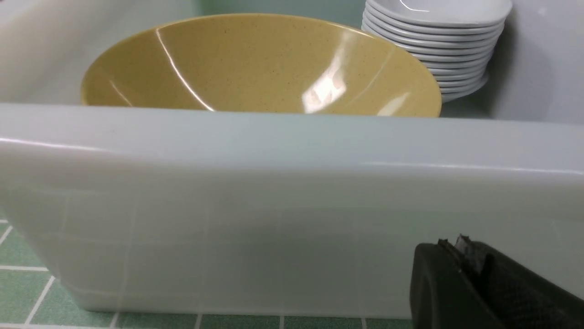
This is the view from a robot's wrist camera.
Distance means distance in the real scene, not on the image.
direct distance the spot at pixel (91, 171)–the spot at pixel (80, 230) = 4.5 cm
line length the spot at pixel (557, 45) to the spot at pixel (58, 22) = 37.3 cm
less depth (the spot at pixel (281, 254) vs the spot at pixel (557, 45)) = The spot at pixel (281, 254)
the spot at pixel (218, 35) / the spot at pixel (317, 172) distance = 23.8 cm
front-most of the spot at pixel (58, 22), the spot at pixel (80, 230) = The spot at pixel (80, 230)
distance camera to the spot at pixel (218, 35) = 33.3 cm
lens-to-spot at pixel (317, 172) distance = 13.3 cm
